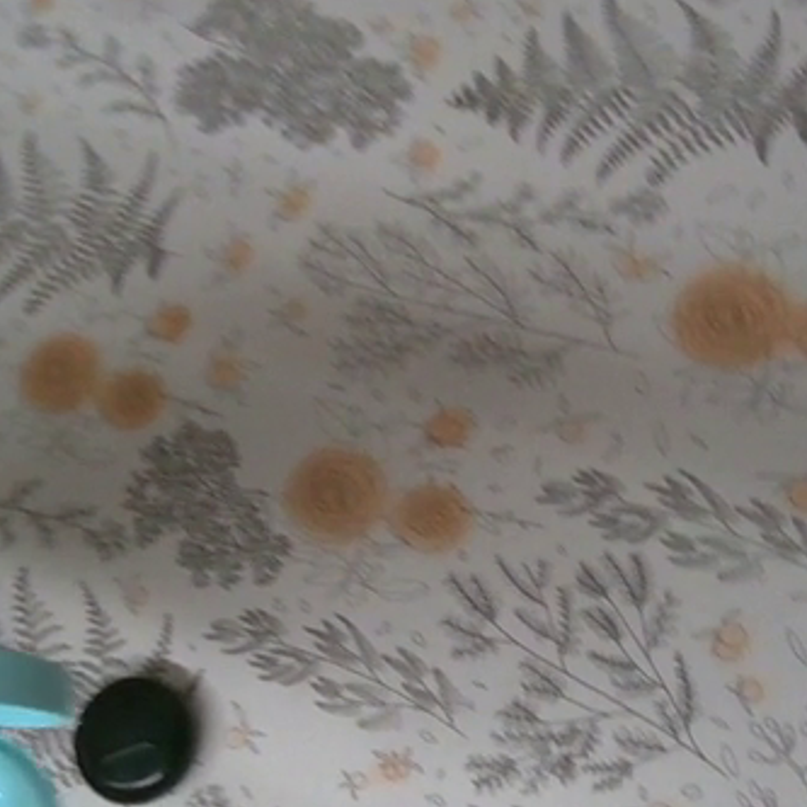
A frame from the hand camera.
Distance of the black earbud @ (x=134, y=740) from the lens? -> Approximately 35.7 centimetres.
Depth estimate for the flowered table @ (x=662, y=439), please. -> The flowered table @ (x=662, y=439) sits about 36.7 centimetres away.
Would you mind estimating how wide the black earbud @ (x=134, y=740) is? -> roughly 4.7 centimetres
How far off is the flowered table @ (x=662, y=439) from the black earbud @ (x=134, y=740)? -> Just about 23.3 centimetres.
